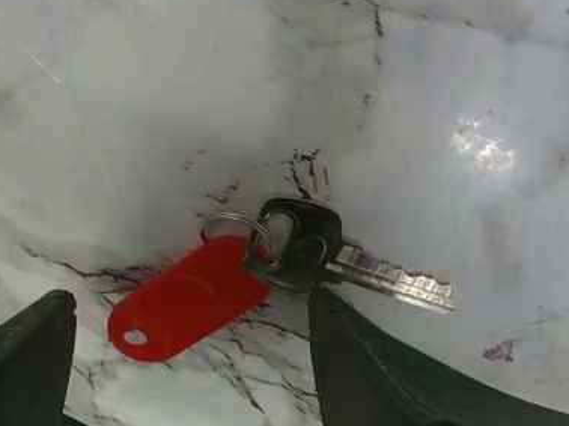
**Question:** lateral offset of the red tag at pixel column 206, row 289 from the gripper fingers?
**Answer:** 0.5cm right.

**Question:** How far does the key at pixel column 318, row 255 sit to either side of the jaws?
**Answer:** 3.1cm right.

